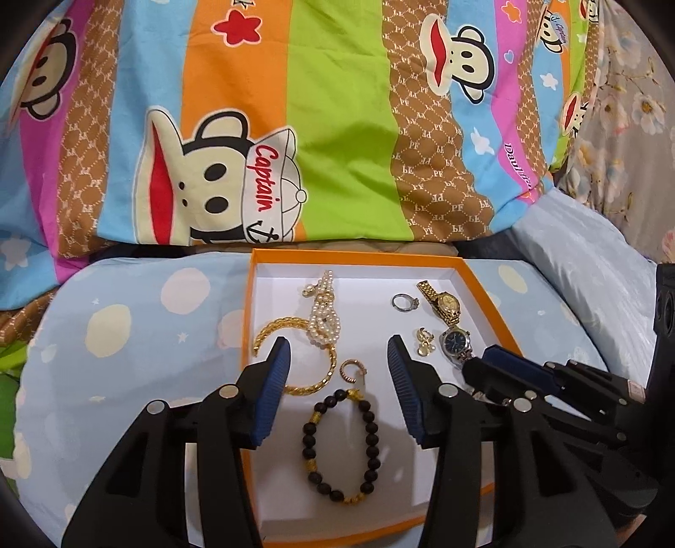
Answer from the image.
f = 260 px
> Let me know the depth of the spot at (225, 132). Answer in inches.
roughly 9.6 in
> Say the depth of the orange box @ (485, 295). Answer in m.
roughly 0.217 m
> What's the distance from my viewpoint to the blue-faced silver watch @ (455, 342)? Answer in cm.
roughly 19.4 cm
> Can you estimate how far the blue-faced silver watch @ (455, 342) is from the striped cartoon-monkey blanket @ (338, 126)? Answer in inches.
roughly 10.8 in
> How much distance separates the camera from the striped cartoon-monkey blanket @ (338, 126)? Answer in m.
roughly 0.287 m
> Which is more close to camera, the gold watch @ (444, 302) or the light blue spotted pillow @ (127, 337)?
the light blue spotted pillow
